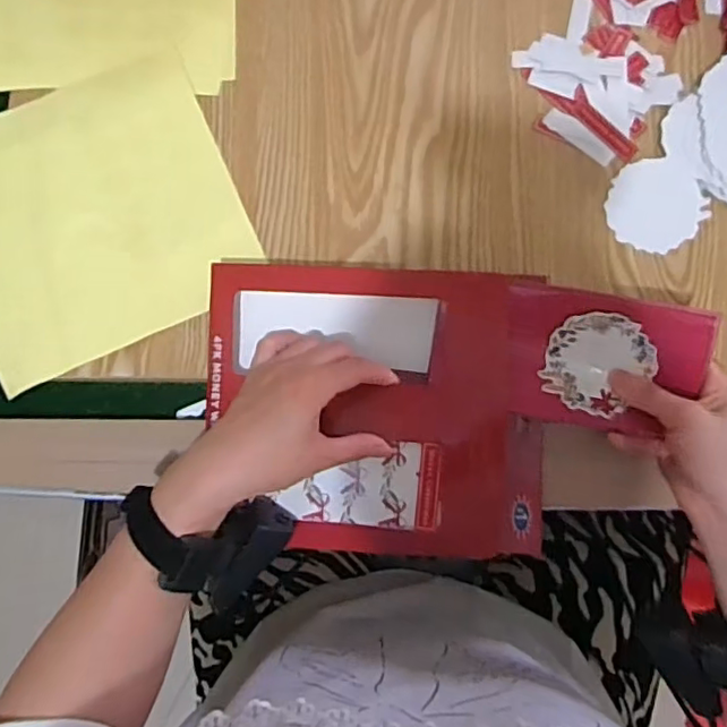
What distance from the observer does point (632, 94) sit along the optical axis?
1.595ft

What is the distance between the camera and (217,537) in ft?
1.324

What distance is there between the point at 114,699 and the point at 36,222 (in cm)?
32.1

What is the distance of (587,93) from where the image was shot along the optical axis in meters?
0.490

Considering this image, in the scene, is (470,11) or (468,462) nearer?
(468,462)

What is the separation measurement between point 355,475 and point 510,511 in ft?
0.346

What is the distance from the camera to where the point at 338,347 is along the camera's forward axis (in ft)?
1.404

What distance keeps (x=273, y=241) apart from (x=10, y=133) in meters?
0.216

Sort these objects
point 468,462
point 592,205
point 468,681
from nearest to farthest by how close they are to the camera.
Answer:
point 468,681
point 468,462
point 592,205

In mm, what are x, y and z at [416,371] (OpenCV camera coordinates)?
(36, 6, 454)

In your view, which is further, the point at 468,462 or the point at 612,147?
the point at 612,147

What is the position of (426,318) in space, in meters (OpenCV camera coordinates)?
(0.043, -0.031, 0.456)

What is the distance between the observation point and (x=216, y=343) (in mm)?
451

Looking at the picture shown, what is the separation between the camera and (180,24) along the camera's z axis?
1.673ft

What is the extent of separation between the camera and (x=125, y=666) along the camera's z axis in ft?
1.232

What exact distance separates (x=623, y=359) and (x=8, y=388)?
0.410 m

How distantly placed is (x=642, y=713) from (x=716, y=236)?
1.310 feet

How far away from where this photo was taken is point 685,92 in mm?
480

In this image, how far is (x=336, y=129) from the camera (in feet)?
1.631

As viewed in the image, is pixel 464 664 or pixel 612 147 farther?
pixel 612 147

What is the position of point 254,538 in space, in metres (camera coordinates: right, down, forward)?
(-0.067, 0.107, 0.413)

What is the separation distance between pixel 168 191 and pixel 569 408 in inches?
12.53

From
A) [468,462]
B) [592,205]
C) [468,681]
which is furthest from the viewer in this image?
[592,205]
